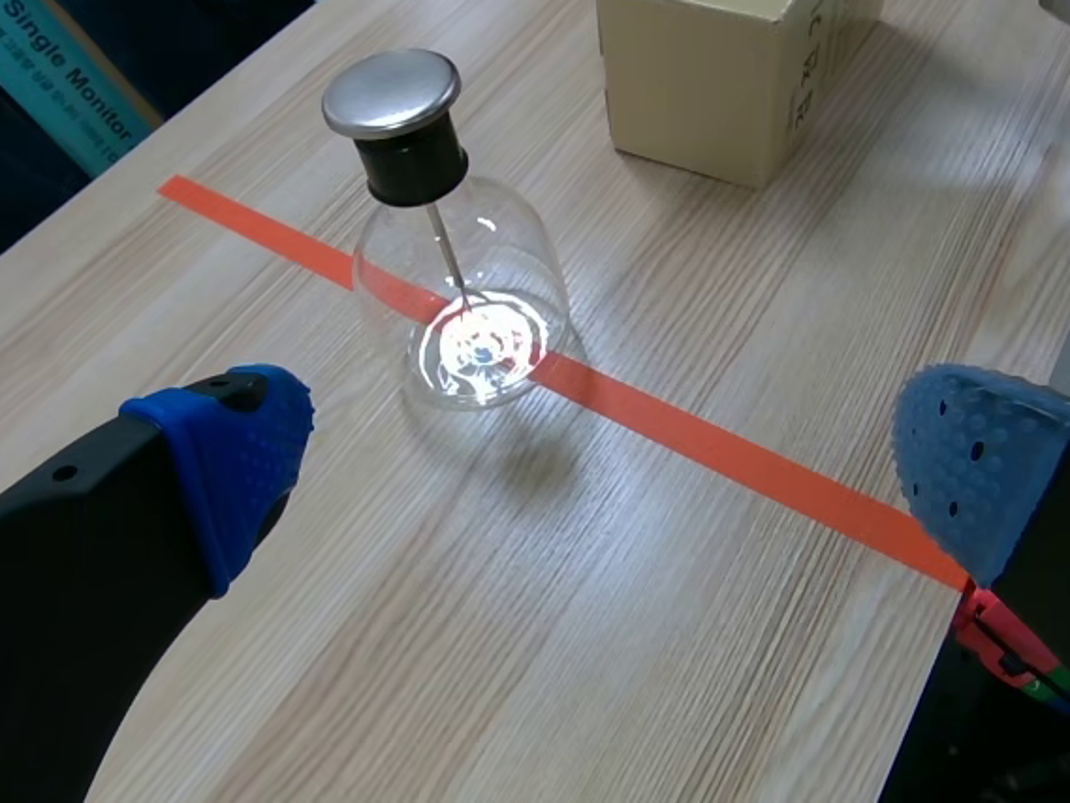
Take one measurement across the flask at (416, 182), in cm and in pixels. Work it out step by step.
Physical size ≈ 16.1 cm
Opposite edges: (367, 60), (504, 402)
Size in the image = √((504 - 367)² + (402 - 60)²) = 368 px
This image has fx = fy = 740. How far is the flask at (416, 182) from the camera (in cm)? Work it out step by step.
Depth = focal length · physical size / size in the image = 740 · 16.1 / 368 = 32.4 cm
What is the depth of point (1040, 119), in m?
0.40
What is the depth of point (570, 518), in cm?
32.0
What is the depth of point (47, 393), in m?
0.42
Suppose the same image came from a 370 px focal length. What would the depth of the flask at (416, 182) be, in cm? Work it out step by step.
Depth = focal length · physical size / size in the image = 370 · 16.1 / 368 = 16.2 cm
